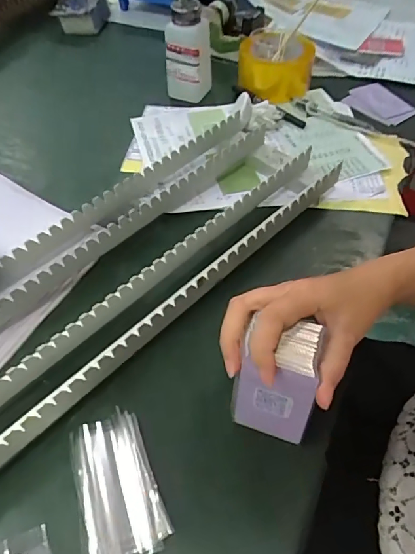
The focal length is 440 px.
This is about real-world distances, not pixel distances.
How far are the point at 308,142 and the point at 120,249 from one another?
0.300m

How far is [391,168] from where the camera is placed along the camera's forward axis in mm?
549

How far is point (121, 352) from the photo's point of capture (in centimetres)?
36.3

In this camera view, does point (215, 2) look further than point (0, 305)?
Yes

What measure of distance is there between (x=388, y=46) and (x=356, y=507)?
2.268ft

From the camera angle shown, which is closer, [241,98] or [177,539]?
[177,539]

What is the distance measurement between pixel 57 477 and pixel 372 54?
0.742 meters

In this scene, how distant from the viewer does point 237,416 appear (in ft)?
1.166

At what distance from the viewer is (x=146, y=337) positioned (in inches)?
14.87

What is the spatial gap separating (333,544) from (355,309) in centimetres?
26.7

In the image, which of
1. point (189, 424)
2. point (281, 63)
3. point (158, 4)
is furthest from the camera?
point (158, 4)

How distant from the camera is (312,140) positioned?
0.589m

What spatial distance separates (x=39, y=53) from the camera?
2.495 ft

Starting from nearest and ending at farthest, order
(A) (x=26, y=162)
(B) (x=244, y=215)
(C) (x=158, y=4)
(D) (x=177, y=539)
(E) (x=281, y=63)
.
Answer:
1. (D) (x=177, y=539)
2. (B) (x=244, y=215)
3. (A) (x=26, y=162)
4. (E) (x=281, y=63)
5. (C) (x=158, y=4)

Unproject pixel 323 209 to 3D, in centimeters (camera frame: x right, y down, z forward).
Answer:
(13.5, -7.9, 51.4)

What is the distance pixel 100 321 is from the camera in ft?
1.271

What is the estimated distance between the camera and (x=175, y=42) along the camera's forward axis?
588mm

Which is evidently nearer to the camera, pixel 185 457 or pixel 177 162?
pixel 185 457

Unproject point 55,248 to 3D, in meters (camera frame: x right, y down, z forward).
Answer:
(-0.155, -0.029, 0.450)

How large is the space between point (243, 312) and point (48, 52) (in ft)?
2.218

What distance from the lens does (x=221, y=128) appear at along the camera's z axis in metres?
0.548

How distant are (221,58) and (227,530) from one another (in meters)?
0.649

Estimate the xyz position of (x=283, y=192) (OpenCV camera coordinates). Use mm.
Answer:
(89, -99, 522)
